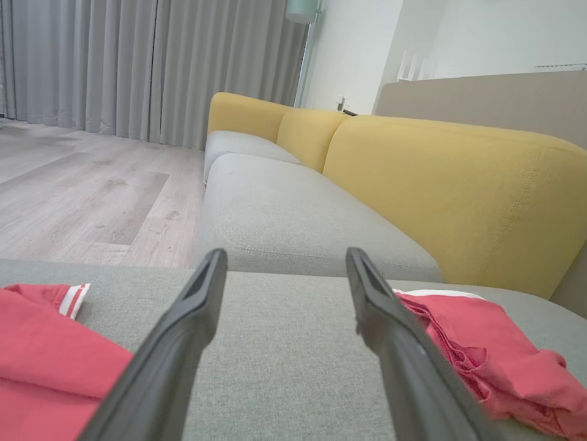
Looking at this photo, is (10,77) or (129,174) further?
(10,77)

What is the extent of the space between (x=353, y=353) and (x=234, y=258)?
34.0cm

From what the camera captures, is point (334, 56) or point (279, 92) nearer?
point (334, 56)

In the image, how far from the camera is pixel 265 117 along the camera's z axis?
268.0 centimetres

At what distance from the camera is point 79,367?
0.178m

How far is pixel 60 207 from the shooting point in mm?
1276

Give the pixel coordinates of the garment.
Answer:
(504, 361)

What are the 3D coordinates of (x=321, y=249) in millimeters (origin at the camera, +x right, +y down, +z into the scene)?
(58, 61, 625)

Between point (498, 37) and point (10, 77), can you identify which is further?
point (10, 77)

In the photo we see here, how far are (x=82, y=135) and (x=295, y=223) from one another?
306.7 cm

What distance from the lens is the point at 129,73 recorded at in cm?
299.4

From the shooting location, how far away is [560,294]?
800 millimetres

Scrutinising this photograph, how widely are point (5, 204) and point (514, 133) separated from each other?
1.815m

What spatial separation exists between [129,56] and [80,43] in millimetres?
442

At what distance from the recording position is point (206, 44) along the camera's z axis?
122.36 inches

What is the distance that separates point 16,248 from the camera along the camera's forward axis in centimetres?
92.8

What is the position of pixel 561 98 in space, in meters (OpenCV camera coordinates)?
(0.792, -0.359, 0.884)

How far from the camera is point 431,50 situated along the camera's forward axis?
5.953ft
